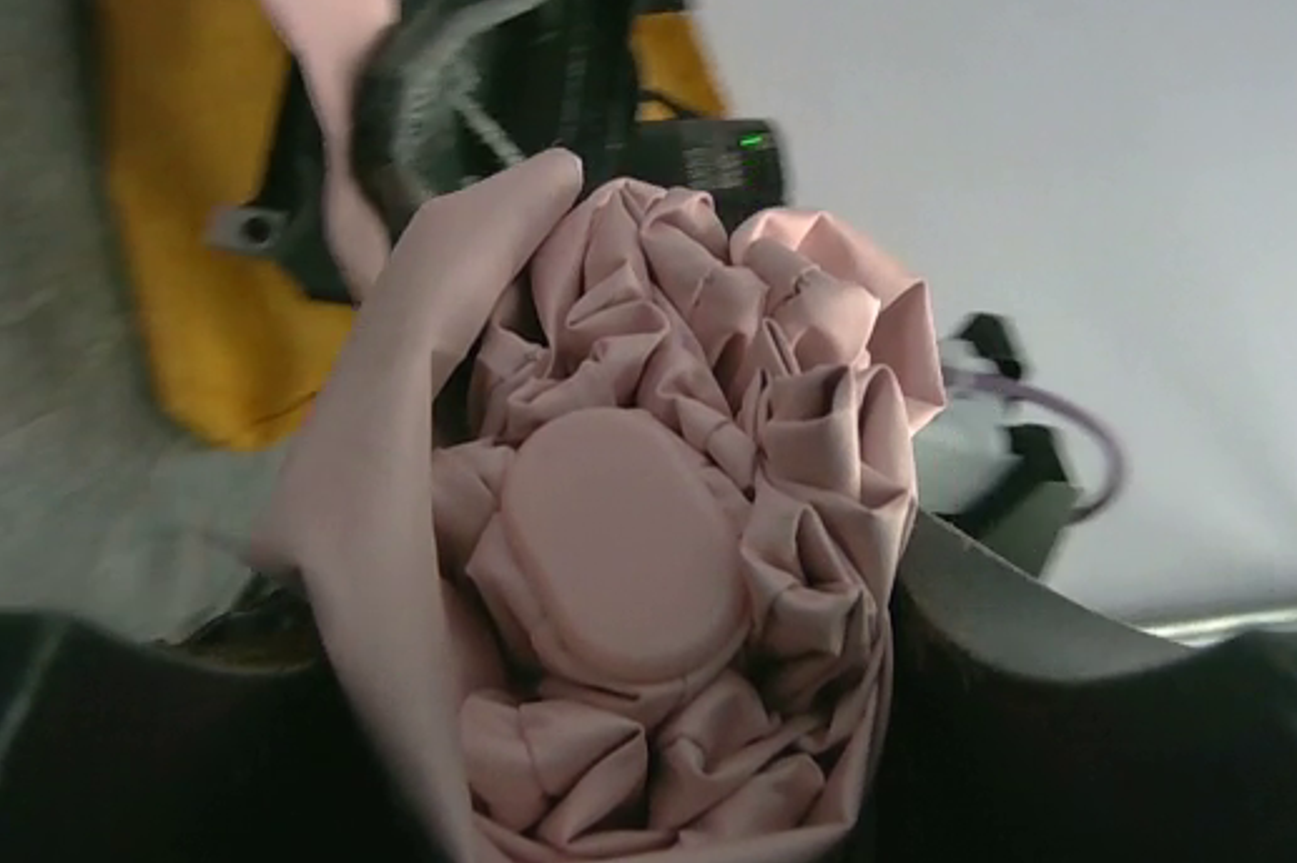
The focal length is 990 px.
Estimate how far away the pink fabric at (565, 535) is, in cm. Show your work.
Physical size ≈ 5.2 cm
Edge pixels: (286, 468), (886, 612)
Size in pixels = sqrt((886 - 286)^2 + (612 - 468)^2) = 617 px
Depth = focal length * physical size / size in pixels = 990 * 5.2 / 617 = 8.3 cm
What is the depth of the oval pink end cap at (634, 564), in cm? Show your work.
Physical size ≈ 2.5 cm
Edge pixels: (561, 417), (687, 671)
Size in pixels = sqrt((687 - 561)^2 + (671 - 417)^2) = 284 px
Depth = focal length * physical size / size in pixels = 990 * 2.5 / 284 = 8.7 cm
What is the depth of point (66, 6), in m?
0.39
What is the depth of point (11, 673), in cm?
3.3
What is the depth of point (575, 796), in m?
0.08
